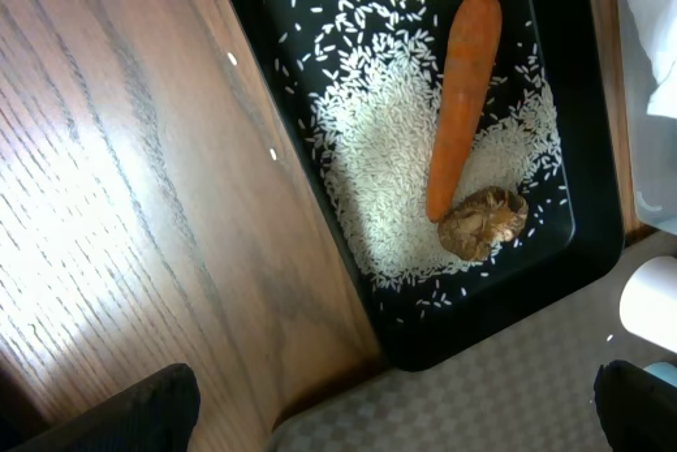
(1) From the tips of the fingers, how far forward along the approach axis is the carrot at (460, 106)? Report lengths in centimeters.
Solution: 18.4
(2) Say whether I should move up or down, in my camera's view, to point at the carrot at (460, 106).
Solution: up
(3) What's the sideways correction so the jaws line up with the carrot at (460, 106)? Report lengths in centimeters. Positive means left.
Solution: -3.6
